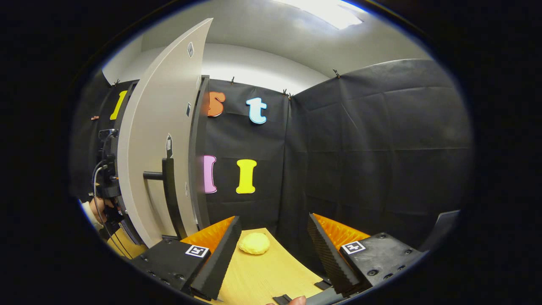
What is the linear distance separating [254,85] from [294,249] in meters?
1.80

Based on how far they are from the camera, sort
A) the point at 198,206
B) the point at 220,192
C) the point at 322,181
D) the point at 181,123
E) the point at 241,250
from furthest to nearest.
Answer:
the point at 220,192, the point at 322,181, the point at 241,250, the point at 198,206, the point at 181,123

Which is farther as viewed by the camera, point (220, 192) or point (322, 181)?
point (220, 192)

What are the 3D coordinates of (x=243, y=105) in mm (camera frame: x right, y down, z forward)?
(-239, -484, 1062)

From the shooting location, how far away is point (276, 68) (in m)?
1.31

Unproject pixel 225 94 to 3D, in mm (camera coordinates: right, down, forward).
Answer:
(-387, -581, 981)

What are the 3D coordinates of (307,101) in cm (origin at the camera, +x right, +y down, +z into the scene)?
(28.6, -49.6, 98.1)

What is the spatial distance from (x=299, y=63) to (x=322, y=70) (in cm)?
38.9

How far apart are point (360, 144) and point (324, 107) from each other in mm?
393

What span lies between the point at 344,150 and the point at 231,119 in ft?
2.78

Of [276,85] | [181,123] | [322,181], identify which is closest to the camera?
[181,123]

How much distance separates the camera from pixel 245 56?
1.14 m

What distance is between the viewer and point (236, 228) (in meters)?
0.13

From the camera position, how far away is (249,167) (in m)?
1.08

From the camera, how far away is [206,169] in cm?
91.9

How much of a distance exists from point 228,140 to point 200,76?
0.67 m

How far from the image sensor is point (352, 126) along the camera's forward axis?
2.083 ft

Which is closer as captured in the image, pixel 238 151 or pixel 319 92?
pixel 319 92

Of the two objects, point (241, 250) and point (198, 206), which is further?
point (241, 250)

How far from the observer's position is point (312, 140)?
0.93m

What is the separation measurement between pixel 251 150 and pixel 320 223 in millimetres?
1008

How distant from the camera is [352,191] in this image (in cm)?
61.0

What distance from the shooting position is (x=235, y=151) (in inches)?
40.57
